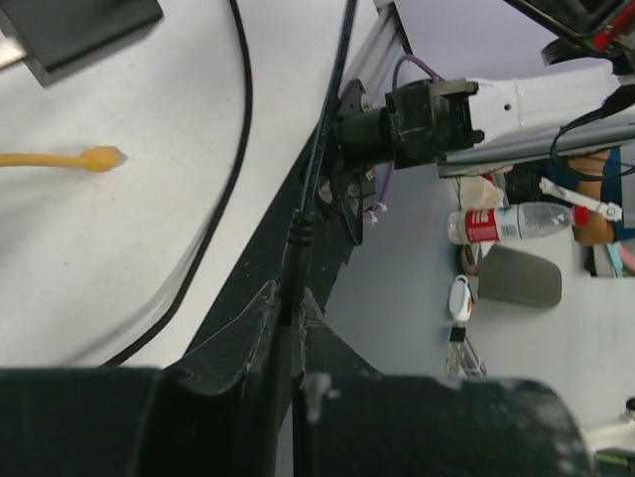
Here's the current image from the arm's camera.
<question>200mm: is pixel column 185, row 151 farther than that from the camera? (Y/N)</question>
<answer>Y.</answer>
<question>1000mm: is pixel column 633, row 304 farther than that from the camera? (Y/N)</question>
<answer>Y.</answer>
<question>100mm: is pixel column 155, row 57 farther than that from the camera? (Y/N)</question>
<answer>Y.</answer>
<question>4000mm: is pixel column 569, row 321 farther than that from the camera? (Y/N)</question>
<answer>N.</answer>
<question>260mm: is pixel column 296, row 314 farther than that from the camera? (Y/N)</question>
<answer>N.</answer>
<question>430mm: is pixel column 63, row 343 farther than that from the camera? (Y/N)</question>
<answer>N.</answer>
